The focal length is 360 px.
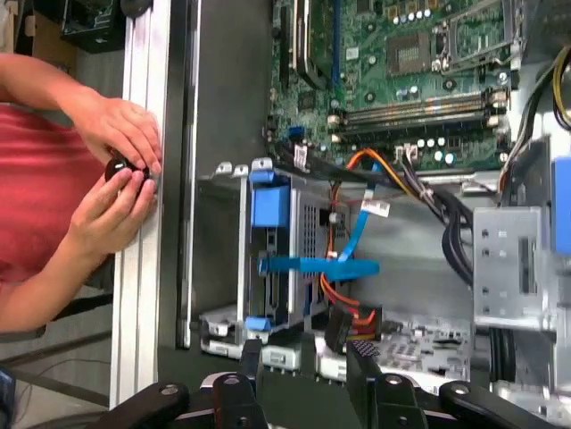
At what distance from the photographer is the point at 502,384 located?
0.177 m

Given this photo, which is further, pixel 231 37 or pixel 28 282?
pixel 28 282

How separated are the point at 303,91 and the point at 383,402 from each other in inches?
14.20

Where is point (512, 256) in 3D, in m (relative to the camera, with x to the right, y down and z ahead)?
(0.118, 0.020, 0.180)

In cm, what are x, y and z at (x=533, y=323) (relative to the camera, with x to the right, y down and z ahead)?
(12.5, 5.2, 17.5)

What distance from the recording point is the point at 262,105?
40.8 cm

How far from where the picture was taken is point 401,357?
25.3 cm

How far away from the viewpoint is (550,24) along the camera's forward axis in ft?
0.844

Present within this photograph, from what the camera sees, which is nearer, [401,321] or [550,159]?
[550,159]

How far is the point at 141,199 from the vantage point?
0.498 metres

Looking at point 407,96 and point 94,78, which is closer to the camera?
point 407,96

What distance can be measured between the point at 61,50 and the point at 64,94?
1.791 meters

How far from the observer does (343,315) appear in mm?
199

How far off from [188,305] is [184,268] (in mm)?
28

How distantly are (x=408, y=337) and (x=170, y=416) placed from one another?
0.255 meters

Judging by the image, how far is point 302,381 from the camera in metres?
0.219

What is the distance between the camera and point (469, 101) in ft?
1.042

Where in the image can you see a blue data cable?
(312, 264)
